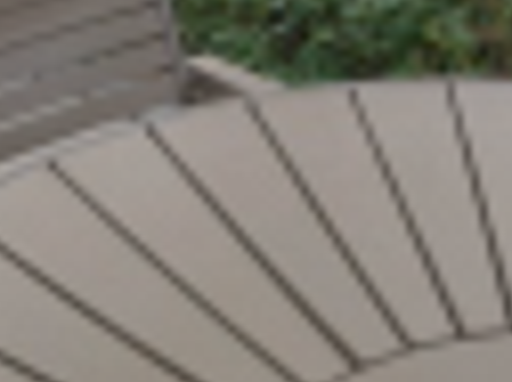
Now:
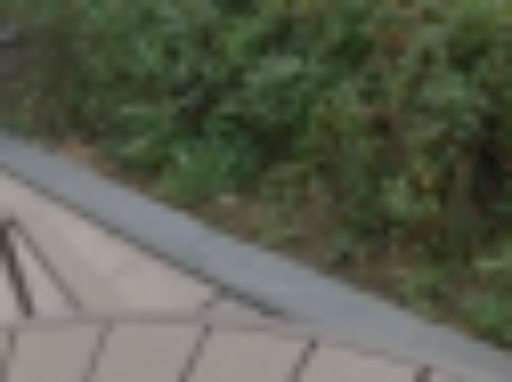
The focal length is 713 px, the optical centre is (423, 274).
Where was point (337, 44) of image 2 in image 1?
out of view
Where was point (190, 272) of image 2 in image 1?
hidden
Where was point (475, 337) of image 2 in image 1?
out of view
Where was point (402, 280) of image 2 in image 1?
hidden
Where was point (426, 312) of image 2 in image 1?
out of view
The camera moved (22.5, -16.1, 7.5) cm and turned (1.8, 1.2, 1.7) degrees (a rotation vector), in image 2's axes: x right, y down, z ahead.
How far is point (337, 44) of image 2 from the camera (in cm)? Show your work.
Same point in image 1: out of view, so can't triangulate
Estimated depth: about 193.8 cm
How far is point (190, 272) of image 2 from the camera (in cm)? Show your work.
Same point in image 1: hidden, so can't triangulate
Estimated depth: about 186.1 cm
